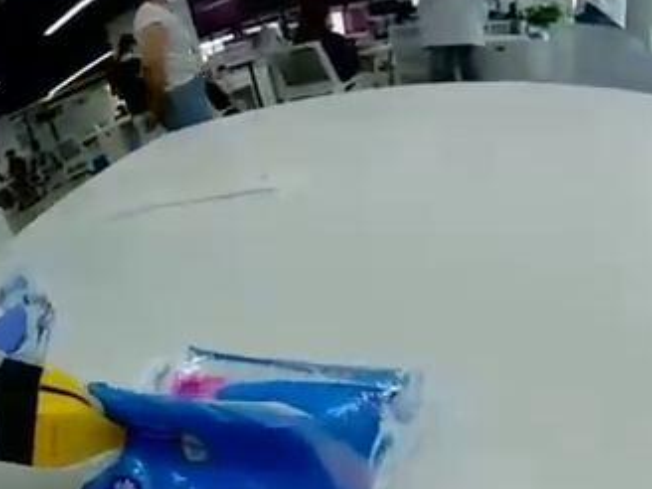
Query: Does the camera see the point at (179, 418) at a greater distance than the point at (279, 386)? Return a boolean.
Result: false
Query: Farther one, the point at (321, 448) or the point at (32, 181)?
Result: point at (32, 181)
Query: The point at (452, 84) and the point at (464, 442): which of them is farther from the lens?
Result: point at (452, 84)
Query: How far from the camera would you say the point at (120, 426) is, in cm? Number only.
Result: 15.5
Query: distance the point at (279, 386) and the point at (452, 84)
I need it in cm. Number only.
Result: 82.8
